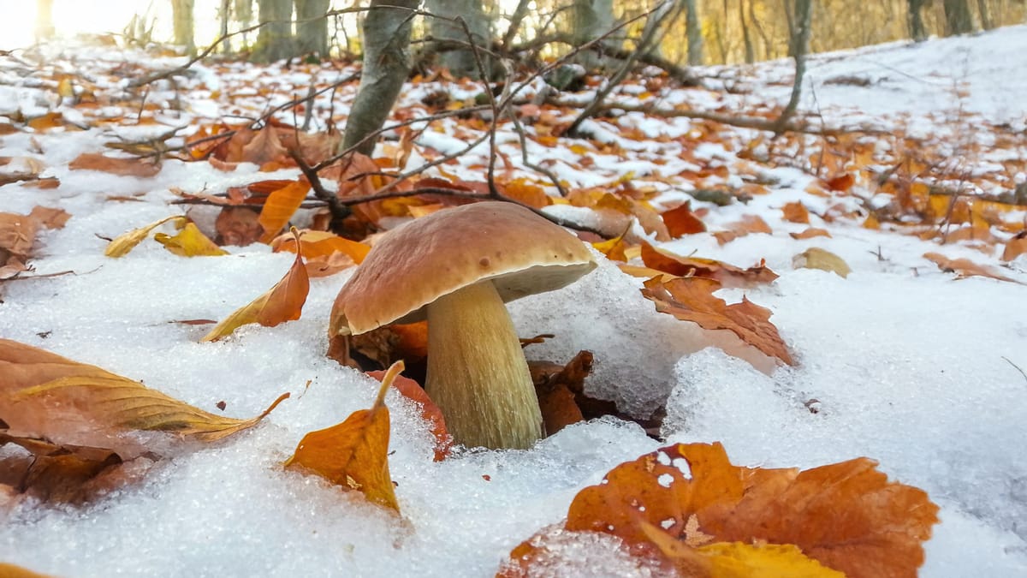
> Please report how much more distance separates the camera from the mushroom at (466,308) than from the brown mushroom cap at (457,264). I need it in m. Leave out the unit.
0.04
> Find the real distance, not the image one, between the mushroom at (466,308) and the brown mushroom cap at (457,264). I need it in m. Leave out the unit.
0.05
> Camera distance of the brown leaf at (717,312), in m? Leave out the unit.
0.33
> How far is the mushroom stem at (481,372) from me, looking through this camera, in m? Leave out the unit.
0.30
